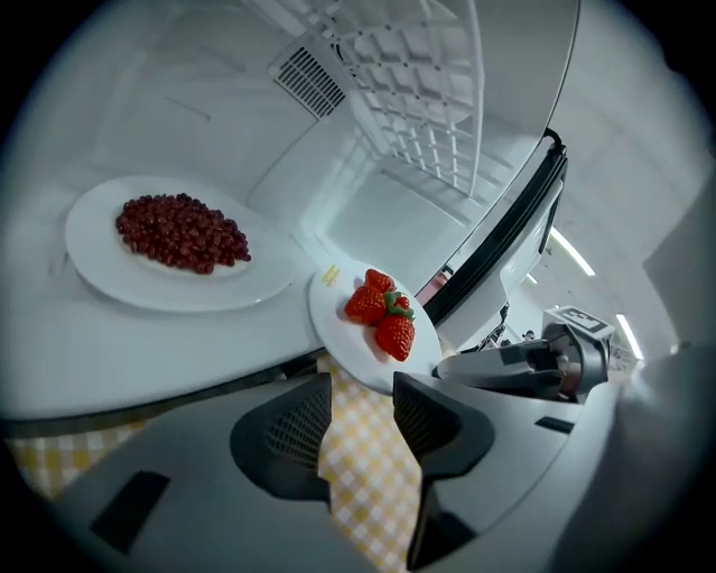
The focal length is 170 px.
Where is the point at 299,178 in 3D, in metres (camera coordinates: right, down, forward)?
(-0.083, -0.153, 0.212)

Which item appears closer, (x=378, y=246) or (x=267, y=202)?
(x=267, y=202)

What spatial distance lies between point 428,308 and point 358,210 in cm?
20.7

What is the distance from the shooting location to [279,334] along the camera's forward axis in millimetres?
97

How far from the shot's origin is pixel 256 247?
0.120 meters

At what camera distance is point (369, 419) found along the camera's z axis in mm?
147

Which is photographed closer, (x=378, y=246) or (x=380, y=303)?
(x=380, y=303)

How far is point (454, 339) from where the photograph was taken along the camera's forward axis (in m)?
0.248

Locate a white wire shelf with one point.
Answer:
[427,102]

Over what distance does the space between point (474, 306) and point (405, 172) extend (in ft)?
0.822

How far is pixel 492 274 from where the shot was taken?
0.745 ft

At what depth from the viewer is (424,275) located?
240 mm

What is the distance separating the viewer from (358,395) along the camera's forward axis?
0.542ft

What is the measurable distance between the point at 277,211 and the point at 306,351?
0.686 ft

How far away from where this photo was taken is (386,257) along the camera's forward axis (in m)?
0.266

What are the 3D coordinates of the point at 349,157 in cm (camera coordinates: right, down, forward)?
(-1.5, -20.7, 23.4)

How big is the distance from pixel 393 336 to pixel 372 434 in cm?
10.6

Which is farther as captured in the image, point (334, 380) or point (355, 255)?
point (355, 255)
